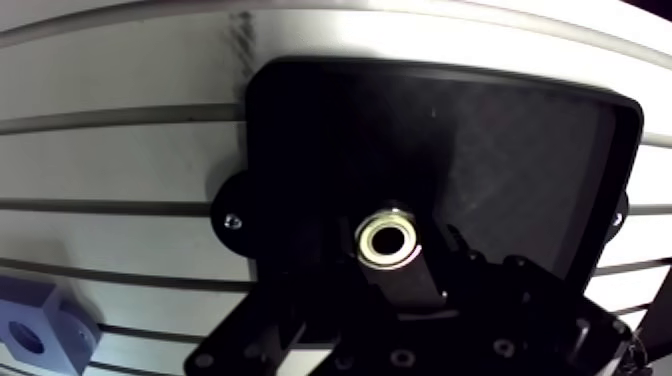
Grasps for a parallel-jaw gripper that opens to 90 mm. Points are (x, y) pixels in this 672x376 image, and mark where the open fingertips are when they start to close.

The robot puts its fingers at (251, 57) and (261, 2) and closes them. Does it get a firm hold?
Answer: No

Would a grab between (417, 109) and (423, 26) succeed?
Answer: Yes

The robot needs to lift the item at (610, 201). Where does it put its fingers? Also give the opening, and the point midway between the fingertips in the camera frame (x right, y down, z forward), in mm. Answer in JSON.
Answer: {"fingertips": [[475, 102], [488, 44]], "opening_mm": 27, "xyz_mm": [70, -52, 152]}

